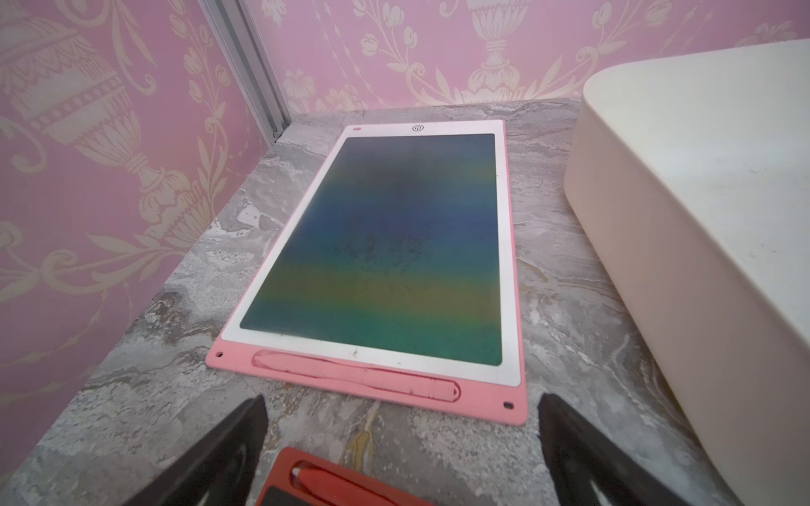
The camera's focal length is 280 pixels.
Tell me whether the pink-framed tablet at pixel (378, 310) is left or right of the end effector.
Left.
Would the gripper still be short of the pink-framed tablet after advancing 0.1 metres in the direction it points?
No.
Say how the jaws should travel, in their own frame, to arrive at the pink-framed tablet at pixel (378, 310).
Left by 0.015 metres, down by 0.028 metres, forward by 0.085 metres.
